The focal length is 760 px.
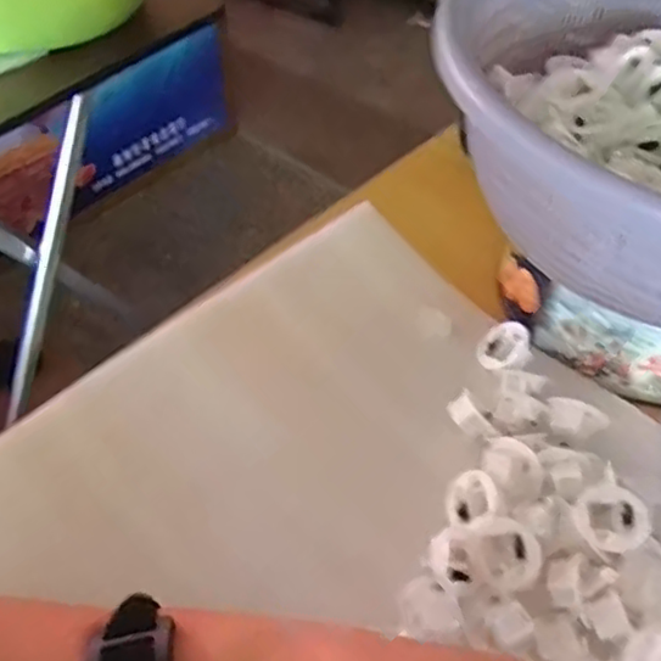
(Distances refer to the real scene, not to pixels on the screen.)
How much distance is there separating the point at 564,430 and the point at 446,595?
0.378 ft

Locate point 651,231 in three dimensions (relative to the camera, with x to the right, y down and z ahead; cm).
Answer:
(13.8, -4.3, 34.0)

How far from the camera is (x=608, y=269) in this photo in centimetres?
37.3

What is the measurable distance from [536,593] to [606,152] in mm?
223

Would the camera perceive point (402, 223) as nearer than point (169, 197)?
Yes

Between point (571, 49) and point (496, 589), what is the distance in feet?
1.093

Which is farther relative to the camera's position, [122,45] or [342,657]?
[122,45]

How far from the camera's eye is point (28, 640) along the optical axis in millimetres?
304

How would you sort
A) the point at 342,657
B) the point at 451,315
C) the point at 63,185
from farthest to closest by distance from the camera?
the point at 63,185 → the point at 451,315 → the point at 342,657

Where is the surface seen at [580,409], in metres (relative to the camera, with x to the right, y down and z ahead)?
(0.134, 0.043, 0.422)

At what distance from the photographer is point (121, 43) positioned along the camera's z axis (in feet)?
2.665

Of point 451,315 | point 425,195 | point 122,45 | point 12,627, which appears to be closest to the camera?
point 12,627

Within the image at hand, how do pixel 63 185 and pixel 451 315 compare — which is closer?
pixel 451 315

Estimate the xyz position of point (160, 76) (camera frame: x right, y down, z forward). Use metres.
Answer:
(-0.345, -0.516, 1.504)

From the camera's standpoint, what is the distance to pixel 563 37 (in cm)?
48.3

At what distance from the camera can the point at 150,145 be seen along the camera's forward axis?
1660mm

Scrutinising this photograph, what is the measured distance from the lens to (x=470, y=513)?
395 millimetres

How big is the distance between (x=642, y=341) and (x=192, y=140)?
153.1cm

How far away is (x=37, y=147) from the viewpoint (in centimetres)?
140.5

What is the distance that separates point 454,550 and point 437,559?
0.013 m

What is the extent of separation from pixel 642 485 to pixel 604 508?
0.045 m

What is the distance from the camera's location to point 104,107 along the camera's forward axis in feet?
4.466

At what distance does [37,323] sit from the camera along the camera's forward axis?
963mm
